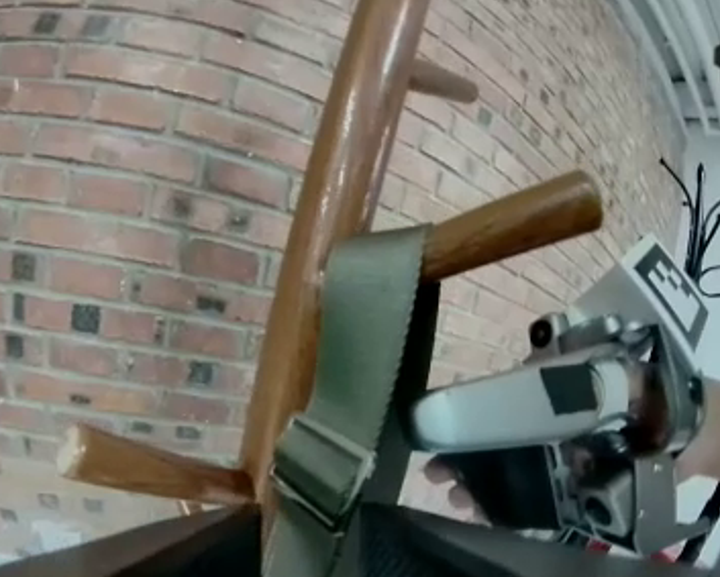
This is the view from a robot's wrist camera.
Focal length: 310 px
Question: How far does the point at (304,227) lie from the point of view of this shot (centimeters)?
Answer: The depth is 12.3 cm.

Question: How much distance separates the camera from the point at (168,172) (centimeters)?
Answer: Somewhere near 36.3 cm.

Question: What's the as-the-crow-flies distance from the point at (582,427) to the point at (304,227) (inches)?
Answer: The distance is about 5.3 in.

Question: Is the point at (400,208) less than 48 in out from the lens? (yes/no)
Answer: yes

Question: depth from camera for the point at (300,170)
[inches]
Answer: Estimated at 17.6 in.

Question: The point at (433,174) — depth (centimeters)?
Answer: Estimated at 55.4 cm.

